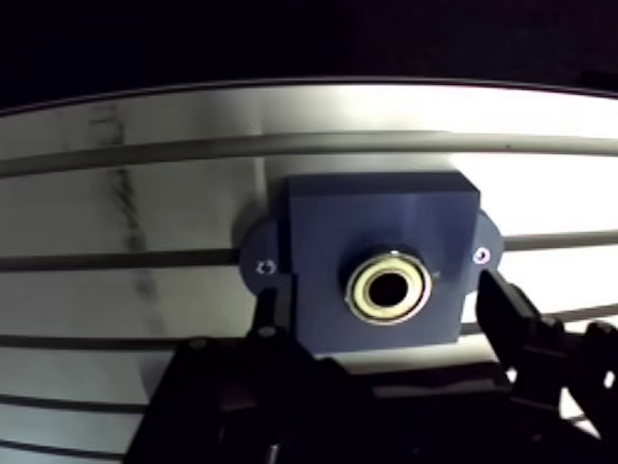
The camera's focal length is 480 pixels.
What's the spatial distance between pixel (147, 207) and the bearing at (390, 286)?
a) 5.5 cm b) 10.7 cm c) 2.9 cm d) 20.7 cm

b

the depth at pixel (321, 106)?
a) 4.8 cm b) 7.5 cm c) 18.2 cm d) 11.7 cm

c

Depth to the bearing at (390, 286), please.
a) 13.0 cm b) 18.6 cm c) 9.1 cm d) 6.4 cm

b

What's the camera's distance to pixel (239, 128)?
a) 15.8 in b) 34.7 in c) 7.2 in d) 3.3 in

c

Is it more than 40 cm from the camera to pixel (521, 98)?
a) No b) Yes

a

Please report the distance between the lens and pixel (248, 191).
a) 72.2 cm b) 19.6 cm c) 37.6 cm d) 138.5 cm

b

